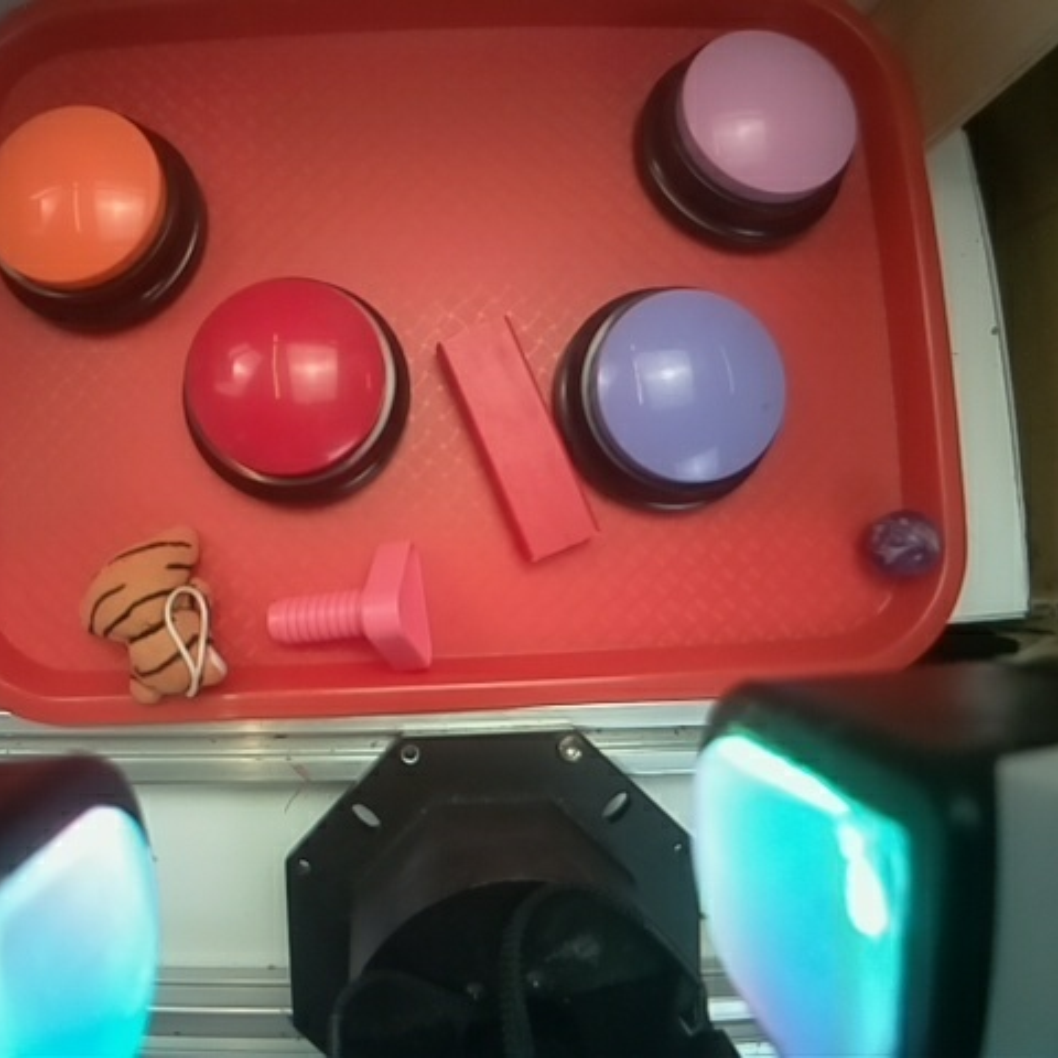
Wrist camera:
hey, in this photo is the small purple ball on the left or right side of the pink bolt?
right
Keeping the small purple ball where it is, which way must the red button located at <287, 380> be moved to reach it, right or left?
right
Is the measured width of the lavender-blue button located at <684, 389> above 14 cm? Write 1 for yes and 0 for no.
0
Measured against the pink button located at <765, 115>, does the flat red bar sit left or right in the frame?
left
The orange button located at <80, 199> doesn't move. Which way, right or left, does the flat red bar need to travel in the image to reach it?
left
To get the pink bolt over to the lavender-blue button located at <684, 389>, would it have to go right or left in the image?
right
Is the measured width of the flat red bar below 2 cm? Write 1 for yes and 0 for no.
0
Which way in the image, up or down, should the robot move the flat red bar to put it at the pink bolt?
down
